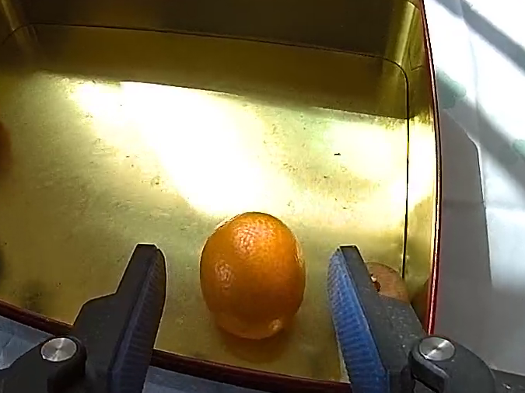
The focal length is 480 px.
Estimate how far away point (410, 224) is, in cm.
17.7
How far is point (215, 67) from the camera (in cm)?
24.2
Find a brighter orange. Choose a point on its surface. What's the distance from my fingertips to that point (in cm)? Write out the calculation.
Where the fingertips would meet: at (249, 267), depth ≈ 12.9 cm
Brighter orange: at (252, 274), depth ≈ 13.7 cm
Ahead = object depth - fingertip depth = 13.7 - 12.9 = 0.8 cm
Right of the fingertips ≈ 0.1 cm
Down from the fingertips ≈ 0.4 cm
Straight-line distance = √(ahead² + right² + down²) = √(0.8² + 0.1² + 0.4²) = 0.9 cm
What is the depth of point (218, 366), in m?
0.104
